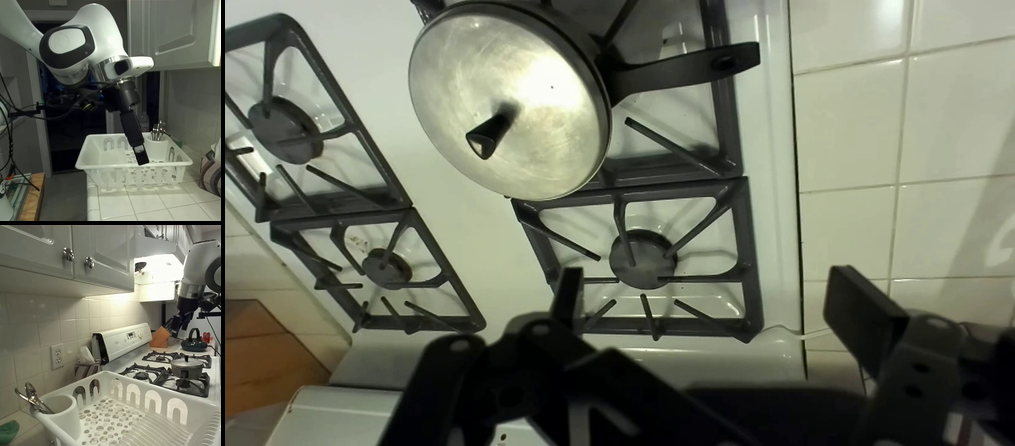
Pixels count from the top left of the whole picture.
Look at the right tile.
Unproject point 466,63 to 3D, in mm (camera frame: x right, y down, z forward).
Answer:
(-110, -114, 318)

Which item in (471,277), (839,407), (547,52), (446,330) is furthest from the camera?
(446,330)

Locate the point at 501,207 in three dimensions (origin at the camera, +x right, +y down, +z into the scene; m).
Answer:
(-0.144, -0.022, 0.541)

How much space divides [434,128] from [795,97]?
11.65 inches

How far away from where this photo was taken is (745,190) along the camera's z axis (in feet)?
1.446

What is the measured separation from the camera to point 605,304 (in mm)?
586

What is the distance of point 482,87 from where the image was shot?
326 millimetres

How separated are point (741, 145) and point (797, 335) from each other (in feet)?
0.861

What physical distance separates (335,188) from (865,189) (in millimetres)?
618

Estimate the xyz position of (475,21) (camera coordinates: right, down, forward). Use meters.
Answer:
(-0.097, -0.133, 0.297)

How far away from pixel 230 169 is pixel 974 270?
885 mm

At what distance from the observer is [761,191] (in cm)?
44.1

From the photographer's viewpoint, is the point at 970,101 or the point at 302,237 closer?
the point at 970,101

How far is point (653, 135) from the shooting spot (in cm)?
40.1

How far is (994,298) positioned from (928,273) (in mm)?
69

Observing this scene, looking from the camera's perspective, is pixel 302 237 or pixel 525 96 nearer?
pixel 525 96

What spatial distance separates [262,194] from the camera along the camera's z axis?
2.062 feet

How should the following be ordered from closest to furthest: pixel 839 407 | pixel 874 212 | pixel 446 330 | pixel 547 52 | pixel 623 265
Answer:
pixel 839 407 → pixel 547 52 → pixel 874 212 → pixel 623 265 → pixel 446 330

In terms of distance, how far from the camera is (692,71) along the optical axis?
31.5 centimetres

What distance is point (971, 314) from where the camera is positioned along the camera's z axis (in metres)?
0.464

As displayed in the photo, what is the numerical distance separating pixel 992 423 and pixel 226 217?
88.7 cm

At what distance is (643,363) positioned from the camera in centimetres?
63.8

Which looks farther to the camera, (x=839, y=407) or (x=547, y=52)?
(x=547, y=52)
